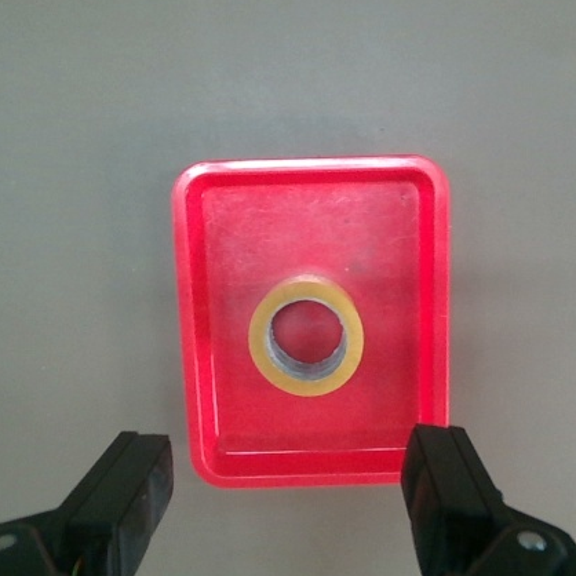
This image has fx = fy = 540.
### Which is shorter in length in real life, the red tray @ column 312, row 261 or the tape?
the tape

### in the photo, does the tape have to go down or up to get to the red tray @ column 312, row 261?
up

